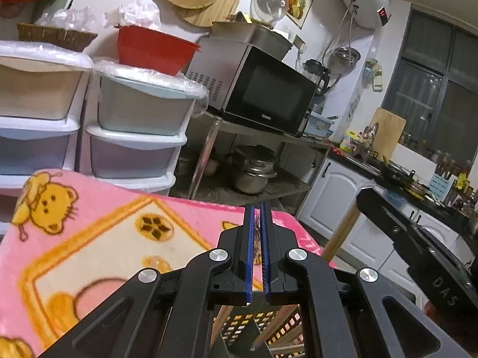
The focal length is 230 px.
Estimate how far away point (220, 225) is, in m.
0.569
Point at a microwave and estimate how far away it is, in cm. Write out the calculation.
Pixel: (252, 87)
Edge pixels: (236, 121), (265, 52)
Size in the image = √((265 − 236)² + (121 − 52)²) = 75 px
Physical size ≈ 27.4 cm
Distance = focal length × physical size / size in the image = 230 × 27.4 / 75 = 84.0 cm
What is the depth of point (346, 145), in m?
2.038
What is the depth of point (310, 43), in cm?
153.2
